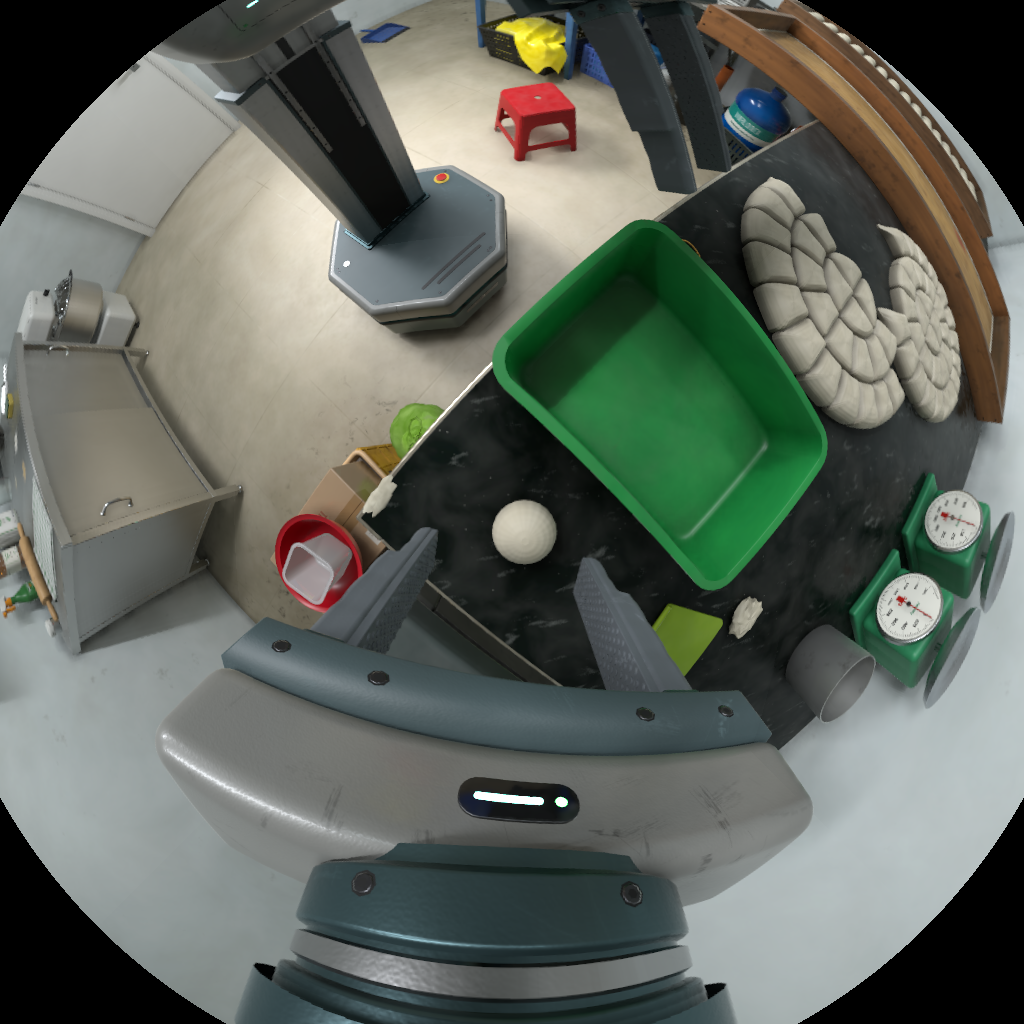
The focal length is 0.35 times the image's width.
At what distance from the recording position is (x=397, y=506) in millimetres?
308

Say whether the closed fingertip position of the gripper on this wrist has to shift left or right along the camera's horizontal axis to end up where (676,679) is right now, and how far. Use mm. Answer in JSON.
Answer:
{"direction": "right", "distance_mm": 56}

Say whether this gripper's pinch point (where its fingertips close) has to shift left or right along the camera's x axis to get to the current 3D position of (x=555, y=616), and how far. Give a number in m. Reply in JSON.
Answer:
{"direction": "right", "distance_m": 0.045}

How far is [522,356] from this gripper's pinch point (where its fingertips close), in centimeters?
15.5

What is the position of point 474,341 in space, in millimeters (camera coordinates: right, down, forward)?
(-127, -578, 1099)

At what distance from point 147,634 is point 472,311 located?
1779mm

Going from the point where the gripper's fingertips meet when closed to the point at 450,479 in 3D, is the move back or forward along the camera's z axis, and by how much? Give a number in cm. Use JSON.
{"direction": "forward", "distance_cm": 9.6}

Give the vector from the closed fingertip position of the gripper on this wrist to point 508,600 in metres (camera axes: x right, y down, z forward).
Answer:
(-0.001, 0.054, 0.122)

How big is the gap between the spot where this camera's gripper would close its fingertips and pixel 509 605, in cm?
13.6

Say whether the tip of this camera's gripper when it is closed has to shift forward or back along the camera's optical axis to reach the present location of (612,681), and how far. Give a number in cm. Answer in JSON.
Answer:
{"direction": "back", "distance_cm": 8.8}

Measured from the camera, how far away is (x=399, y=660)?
71 mm

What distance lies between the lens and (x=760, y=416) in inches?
10.72

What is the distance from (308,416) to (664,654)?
4.575ft

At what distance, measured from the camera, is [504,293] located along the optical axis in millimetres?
1057

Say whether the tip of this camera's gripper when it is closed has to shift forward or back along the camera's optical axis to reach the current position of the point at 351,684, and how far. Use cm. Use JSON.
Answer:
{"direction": "back", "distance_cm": 14.6}

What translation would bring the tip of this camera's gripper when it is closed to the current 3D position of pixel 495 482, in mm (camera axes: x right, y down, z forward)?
(-11, -55, 96)

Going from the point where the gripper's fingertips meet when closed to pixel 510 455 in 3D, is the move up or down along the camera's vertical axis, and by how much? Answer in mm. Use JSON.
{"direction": "up", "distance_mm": 78}

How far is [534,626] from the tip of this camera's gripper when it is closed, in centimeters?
15.4

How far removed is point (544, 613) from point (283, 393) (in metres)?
1.349

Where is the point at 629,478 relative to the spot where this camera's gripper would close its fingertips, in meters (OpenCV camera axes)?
(0.106, -0.059, 0.091)
